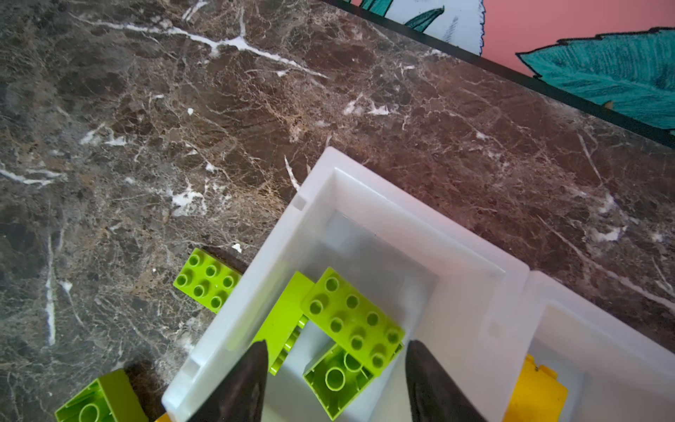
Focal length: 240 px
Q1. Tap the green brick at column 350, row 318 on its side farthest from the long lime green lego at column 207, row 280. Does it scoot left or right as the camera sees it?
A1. Left.

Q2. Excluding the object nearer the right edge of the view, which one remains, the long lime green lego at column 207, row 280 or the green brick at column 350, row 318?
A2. The long lime green lego.

